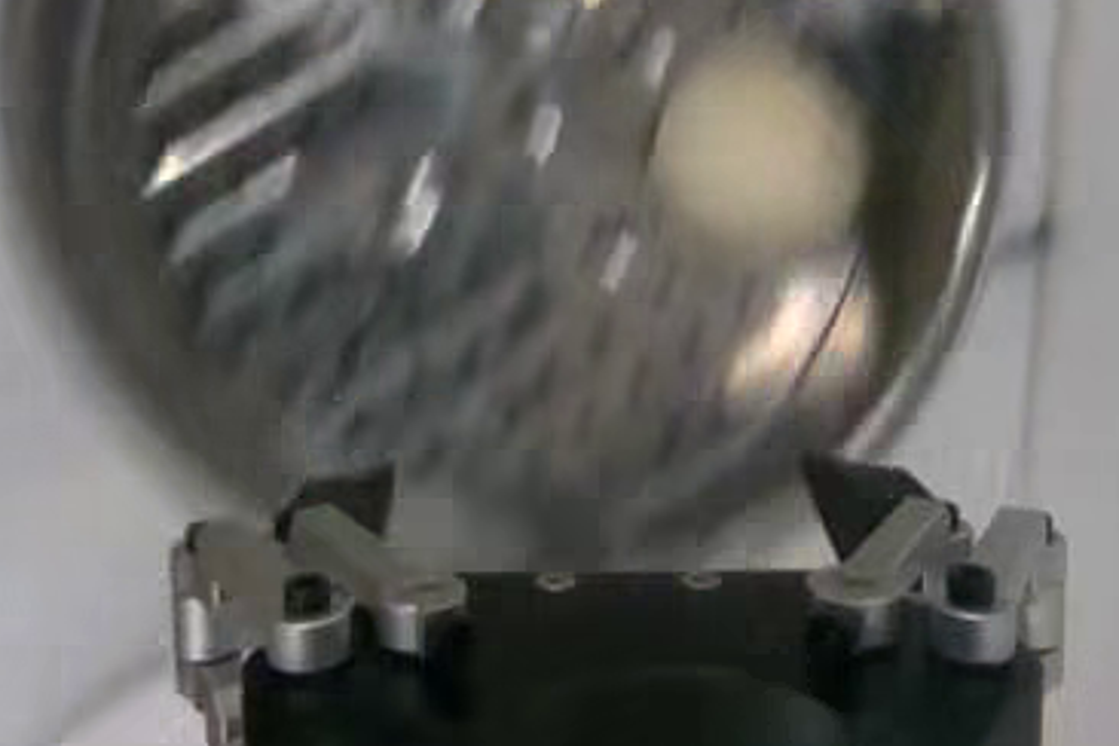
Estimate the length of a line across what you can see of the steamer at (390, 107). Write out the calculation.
Real size ≈ 27.7 cm
Edges: (4, 107), (1004, 107)
Size in pixels = 1004 − 4 = 1000 px
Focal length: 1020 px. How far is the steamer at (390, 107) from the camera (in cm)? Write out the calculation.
Depth = focal length × real size ÷ size in pixels = 1020 × 27.7 ÷ 1000 = 28.3 cm
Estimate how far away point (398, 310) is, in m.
0.34
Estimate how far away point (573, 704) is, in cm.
13.5
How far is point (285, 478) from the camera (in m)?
0.32
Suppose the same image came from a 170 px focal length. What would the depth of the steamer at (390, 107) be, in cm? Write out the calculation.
Depth = focal length × real size ÷ size in pixels = 170 × 27.7 ÷ 1000 = 4.7 cm
